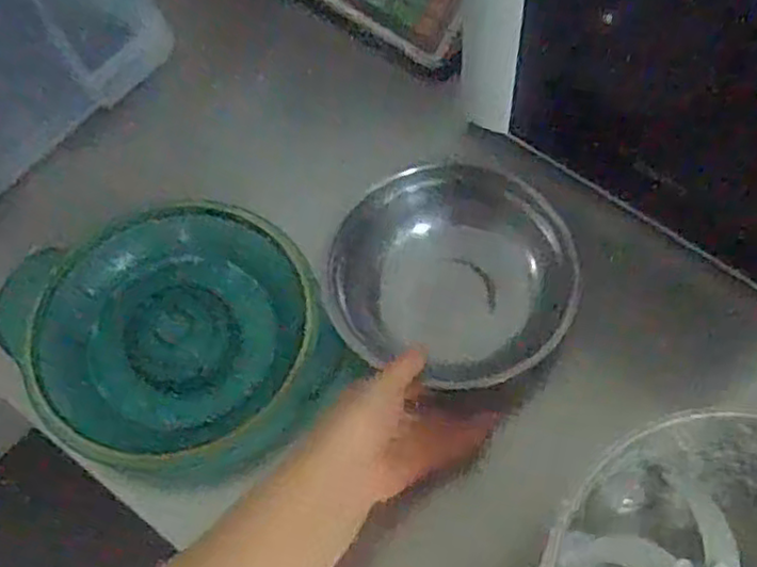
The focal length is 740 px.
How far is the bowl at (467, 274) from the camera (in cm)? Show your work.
Edge pixels: (325, 276), (581, 276)
Physical span: about 18.5 cm
Span in pixels = 581 - 325 = 256 px
Depth = focal length * physical span / span in pixels = 740 * 18.5 / 256 = 53.5 cm
